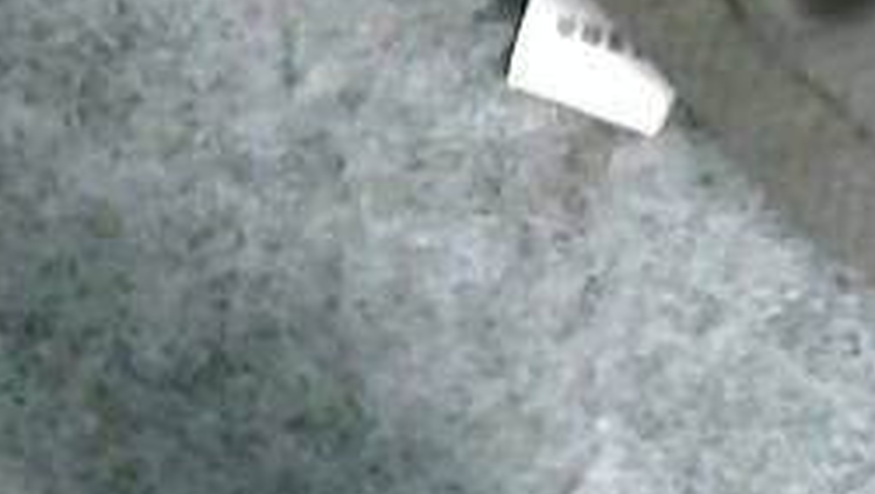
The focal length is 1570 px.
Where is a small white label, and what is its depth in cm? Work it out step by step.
Pixel: (589, 43)
Opposite edges: (524, 19), (655, 69)
Span in pixels = sqrt((655 - 524)^2 + (69 - 19)^2) = 140 px
Actual span ≈ 1.2 cm
Distance from the camera = focal length * actual span / span in pixels = 1570 * 1.2 / 140 = 13.5 cm
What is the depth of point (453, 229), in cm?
13.6
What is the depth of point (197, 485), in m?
0.132
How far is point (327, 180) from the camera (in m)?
0.135
